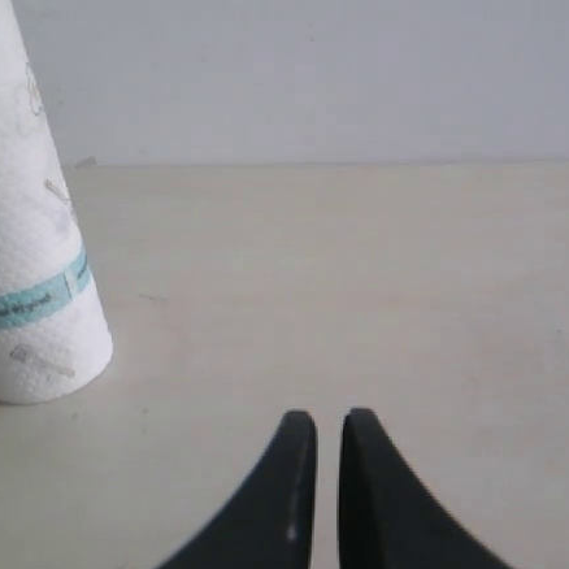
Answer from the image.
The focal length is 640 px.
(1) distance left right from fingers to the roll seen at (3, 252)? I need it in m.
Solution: 0.167 metres left
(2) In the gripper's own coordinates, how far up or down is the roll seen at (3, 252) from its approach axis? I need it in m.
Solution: 0.028 metres down
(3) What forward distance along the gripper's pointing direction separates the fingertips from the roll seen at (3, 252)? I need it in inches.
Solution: About 8.5 inches
